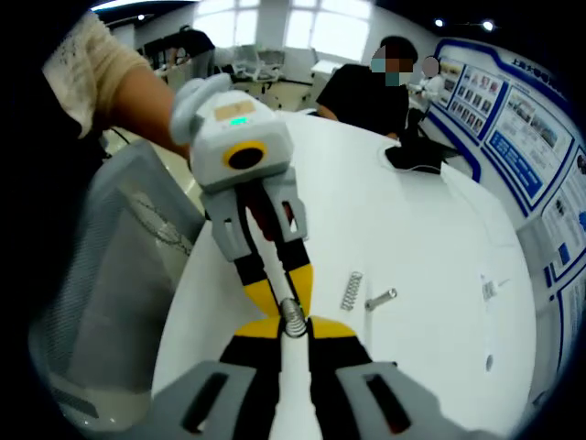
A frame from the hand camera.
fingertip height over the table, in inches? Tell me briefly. I'd estimate 4.0 inches.
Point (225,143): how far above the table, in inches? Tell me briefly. Its height is 7.2 inches.
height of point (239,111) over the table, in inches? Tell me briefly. Its height is 7.6 inches.
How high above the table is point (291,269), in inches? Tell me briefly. Its height is 3.7 inches.
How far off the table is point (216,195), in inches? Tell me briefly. Its height is 4.9 inches.
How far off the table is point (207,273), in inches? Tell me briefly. It's 0.0 inches up.
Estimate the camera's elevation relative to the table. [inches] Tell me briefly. It's 9.3 inches up.
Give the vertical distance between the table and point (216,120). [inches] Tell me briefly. Its height is 7.5 inches.
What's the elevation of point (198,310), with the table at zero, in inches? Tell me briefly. It's 0.0 inches up.
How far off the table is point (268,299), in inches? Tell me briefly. It's 3.3 inches up.
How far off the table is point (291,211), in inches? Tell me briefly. Its height is 4.5 inches.
